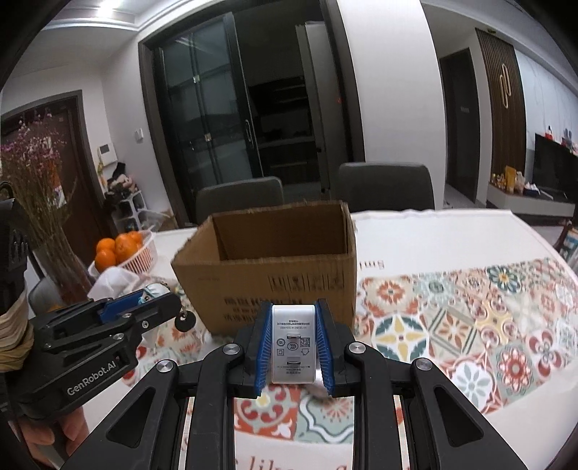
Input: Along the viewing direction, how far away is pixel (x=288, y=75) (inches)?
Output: 100 inches
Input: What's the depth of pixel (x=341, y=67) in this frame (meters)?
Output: 1.02 meters
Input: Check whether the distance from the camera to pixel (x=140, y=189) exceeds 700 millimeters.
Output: yes
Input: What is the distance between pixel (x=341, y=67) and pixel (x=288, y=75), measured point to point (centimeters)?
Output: 210 centimeters
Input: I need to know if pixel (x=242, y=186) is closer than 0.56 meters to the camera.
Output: no
